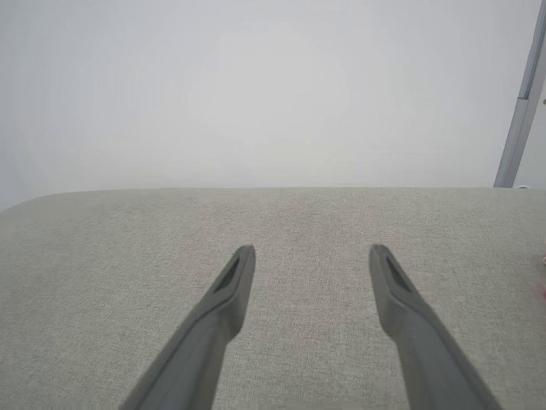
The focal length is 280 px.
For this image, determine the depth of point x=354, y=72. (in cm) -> Somewhere near 50.6 cm.
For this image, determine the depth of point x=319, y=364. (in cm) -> Somewhere near 19.8 cm.
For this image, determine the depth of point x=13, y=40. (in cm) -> Somewhere near 57.9 cm.
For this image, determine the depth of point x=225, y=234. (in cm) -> Somewhere near 35.2 cm.
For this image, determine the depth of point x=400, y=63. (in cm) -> Somewhere near 47.7 cm.
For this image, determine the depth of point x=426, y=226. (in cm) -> Somewhere near 30.5 cm.
